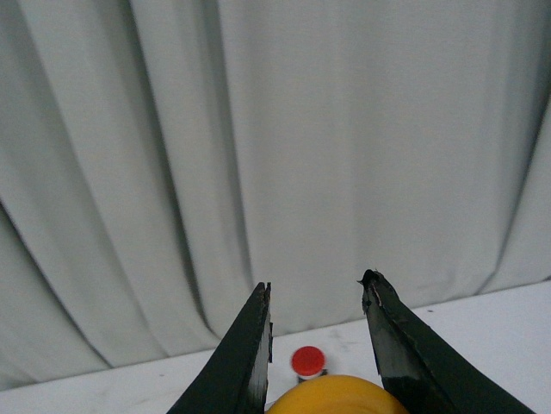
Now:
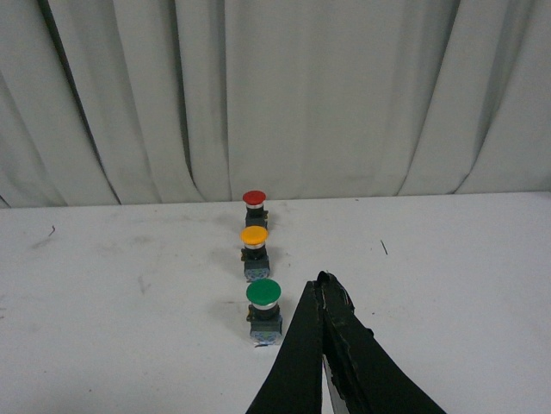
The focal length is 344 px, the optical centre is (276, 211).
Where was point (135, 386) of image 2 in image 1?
out of view
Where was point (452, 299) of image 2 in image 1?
out of view
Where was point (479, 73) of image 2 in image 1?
out of view
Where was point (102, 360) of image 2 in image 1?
out of view
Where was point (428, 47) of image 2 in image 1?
out of view
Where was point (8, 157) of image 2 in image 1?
out of view
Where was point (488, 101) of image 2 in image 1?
out of view
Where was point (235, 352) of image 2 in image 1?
out of view
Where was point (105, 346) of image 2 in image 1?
out of view
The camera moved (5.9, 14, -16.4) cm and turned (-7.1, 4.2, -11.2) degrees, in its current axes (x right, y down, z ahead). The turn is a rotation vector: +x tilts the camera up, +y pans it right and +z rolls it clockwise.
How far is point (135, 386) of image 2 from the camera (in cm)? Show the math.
Match in image 1: out of view, so can't triangulate
Depth ≈ 36.6 cm
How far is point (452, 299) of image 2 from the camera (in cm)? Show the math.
Match in image 1: out of view, so can't triangulate
Depth ≈ 45.7 cm
